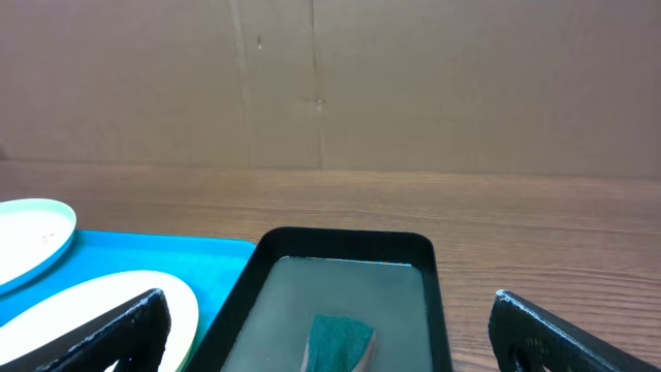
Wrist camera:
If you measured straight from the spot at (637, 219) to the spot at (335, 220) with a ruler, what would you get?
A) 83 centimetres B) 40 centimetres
B)
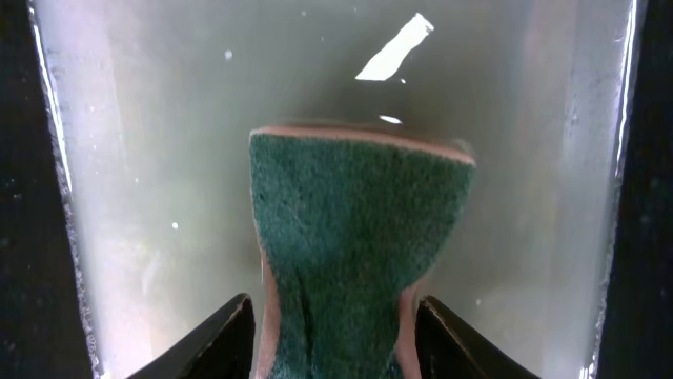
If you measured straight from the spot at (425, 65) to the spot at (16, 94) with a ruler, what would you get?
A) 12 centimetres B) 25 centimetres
A)
